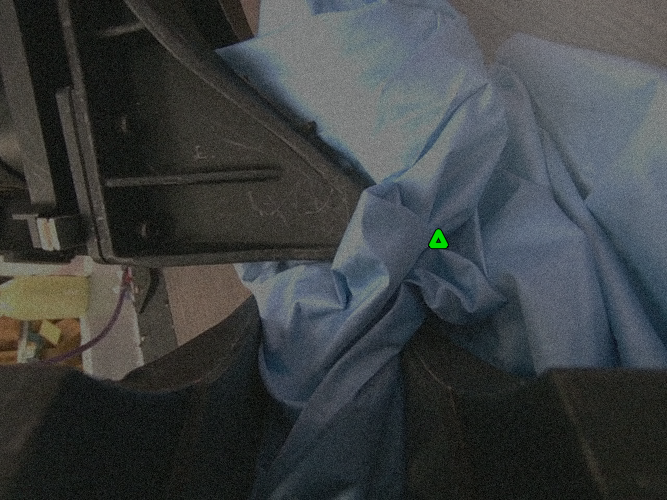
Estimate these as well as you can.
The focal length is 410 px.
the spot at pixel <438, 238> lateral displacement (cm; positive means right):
+2.8
